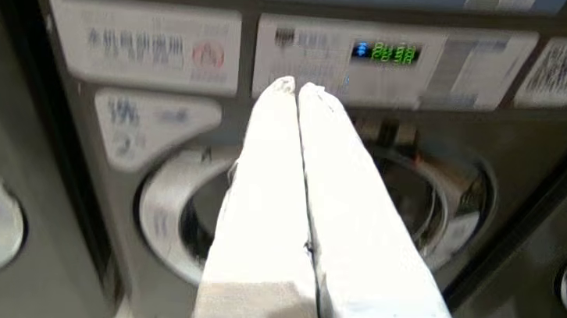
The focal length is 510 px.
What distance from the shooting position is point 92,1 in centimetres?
46.5

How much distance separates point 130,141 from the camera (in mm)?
631

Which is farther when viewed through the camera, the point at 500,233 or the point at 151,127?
the point at 500,233

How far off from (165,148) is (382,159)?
0.282 meters

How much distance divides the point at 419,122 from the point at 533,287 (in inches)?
21.07

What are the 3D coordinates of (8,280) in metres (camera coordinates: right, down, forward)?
(-0.533, 0.235, 0.963)

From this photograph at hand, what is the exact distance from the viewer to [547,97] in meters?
0.595

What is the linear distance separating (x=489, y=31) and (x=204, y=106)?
306mm

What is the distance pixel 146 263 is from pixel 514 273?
0.659 metres

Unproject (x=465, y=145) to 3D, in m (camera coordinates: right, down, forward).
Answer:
(0.225, -0.018, 0.656)

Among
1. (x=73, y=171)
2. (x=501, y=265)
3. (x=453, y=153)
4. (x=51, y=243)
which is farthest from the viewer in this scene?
(x=501, y=265)

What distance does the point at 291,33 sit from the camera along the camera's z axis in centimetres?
49.5

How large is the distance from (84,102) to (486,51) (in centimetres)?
44.1

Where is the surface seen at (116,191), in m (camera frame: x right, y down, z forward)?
(-0.243, 0.046, 0.730)

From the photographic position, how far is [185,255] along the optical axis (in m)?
0.858

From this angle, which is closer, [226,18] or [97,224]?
[226,18]

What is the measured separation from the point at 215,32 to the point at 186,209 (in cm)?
34.8

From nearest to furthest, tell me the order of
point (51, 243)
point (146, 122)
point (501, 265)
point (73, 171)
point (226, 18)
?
1. point (226, 18)
2. point (146, 122)
3. point (73, 171)
4. point (51, 243)
5. point (501, 265)

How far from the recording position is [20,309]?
3.527 feet

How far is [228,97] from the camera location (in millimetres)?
567

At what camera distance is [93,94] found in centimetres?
56.6

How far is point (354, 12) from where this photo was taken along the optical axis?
47.6 cm

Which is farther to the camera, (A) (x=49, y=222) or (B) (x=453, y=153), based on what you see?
(A) (x=49, y=222)
